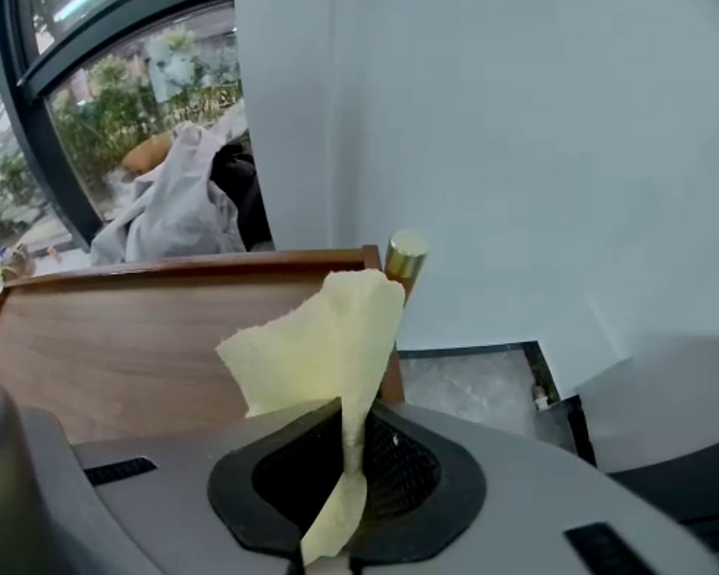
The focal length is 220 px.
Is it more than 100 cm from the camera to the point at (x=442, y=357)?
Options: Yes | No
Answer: No
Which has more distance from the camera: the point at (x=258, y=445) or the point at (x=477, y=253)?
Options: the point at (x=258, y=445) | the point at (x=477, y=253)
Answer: the point at (x=477, y=253)
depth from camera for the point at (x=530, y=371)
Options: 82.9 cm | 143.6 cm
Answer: 82.9 cm
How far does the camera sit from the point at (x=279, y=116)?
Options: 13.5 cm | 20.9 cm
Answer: 20.9 cm
